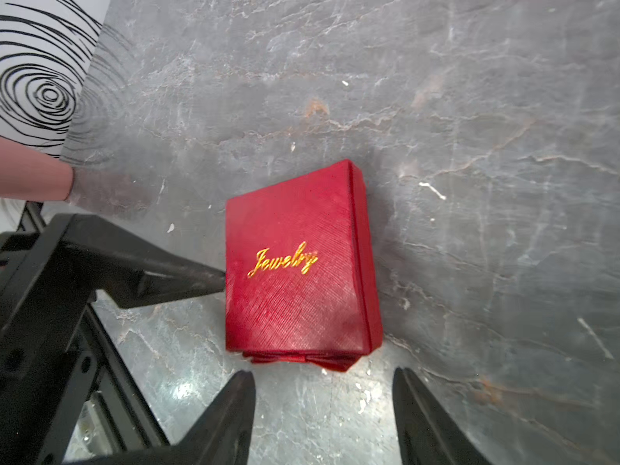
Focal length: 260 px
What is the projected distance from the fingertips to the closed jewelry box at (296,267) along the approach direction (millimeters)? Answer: Looks like 47 millimeters.
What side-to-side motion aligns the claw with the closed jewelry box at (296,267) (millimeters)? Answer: Close to 14 millimeters left.
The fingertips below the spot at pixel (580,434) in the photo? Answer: No.
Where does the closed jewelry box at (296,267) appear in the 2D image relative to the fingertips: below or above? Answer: In the 2D image, the closed jewelry box at (296,267) is above the fingertips.
